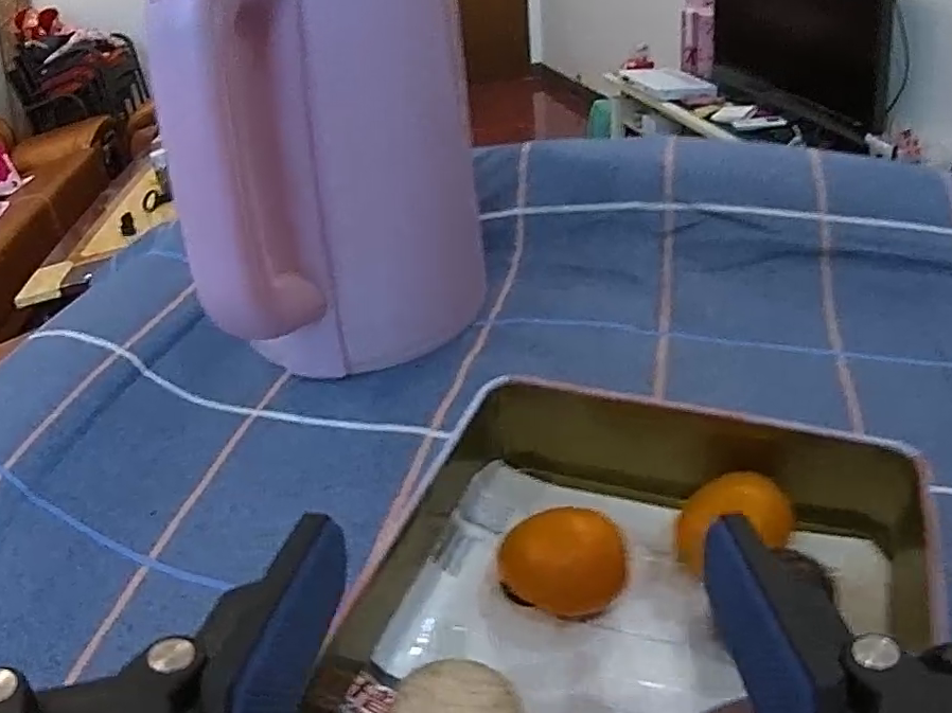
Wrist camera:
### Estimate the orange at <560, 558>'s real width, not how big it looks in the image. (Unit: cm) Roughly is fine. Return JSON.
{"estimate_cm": 4}

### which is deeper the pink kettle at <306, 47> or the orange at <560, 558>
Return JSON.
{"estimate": "pink kettle"}

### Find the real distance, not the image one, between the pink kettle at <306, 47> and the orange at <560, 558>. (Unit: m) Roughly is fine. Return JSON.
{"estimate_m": 0.20}

